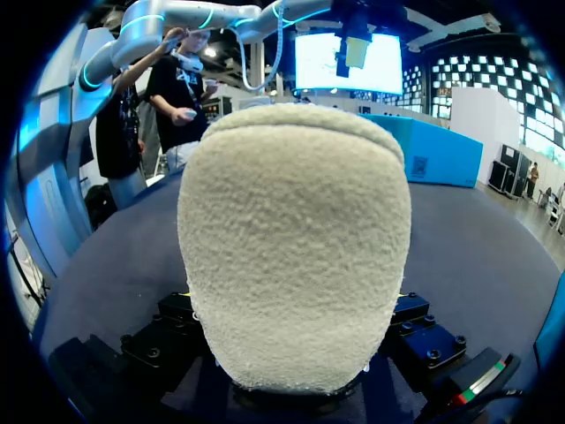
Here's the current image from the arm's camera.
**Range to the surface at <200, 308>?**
5.3 cm

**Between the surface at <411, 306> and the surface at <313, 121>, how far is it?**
8.1 cm

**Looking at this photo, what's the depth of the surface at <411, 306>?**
6.3 cm

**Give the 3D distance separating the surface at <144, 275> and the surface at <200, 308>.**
15.6 cm

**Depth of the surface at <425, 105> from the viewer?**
407.1 cm

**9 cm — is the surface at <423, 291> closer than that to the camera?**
no

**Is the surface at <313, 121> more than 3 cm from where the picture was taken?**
yes

